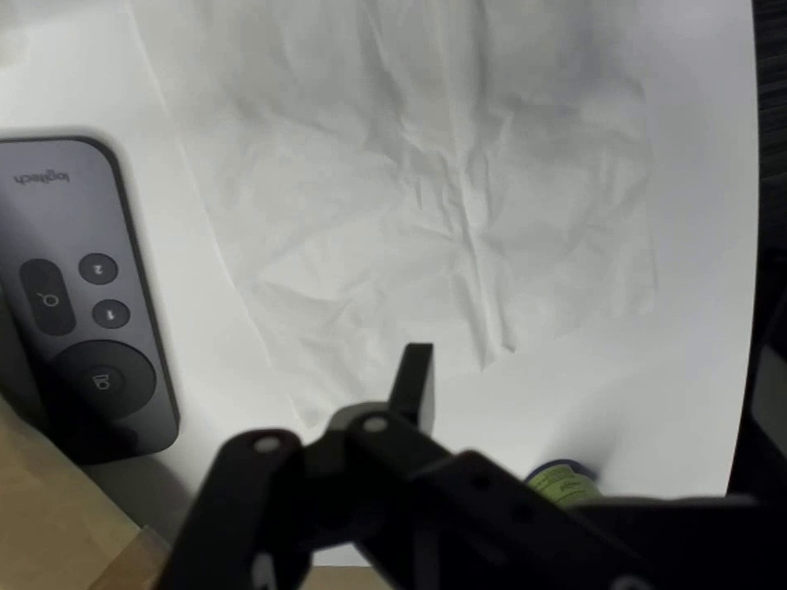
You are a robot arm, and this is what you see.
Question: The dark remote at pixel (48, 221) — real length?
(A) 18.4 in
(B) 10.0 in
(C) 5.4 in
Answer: (C) 5.4 in

